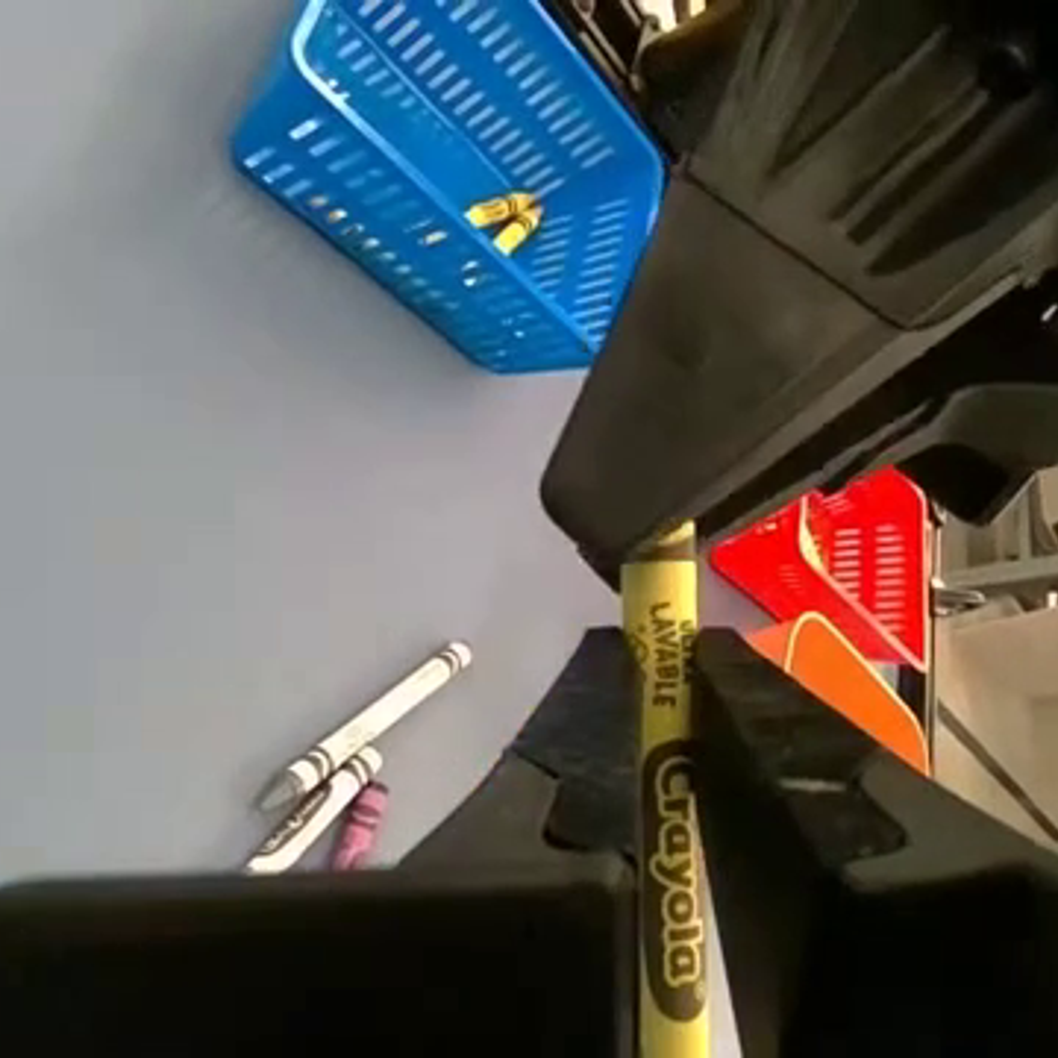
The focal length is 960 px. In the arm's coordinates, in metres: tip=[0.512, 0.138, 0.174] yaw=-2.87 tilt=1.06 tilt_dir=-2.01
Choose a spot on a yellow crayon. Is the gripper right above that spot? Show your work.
Yellow crayon: at (665, 800)
Spot straight below the gripper: (23, 782)
Gap right in the image ~ -0.007 m (measured in the arm's xy plane; from this camera angle, the point appears right of the landing spot)
Gap up in the image ~ -0.014 m
Image right, in the arm's axes = (cos(yaw), sin(yaw)) = (cos(-2.87), sin(-2.87)) = (-0.963, -0.268)
Image up, in the arm's axes = (-sin(yaw), cos(yaw)) = (0.268, -0.963)
Move = gap right * image right + gap up * image up = -0.007 * (-0.963, -0.268) + (-0.014) * (0.268, -0.963) = (0.003, 0.015) m
New position = tip + move = (0.512, 0.138) + (0.003, 0.015) = (0.515, 0.153) m
Length of the move = sqrt(0.003**2 + 0.015**2) = 0.015 m
Lined up (within 0.02 m)? 0.015 < 0.02, so yes
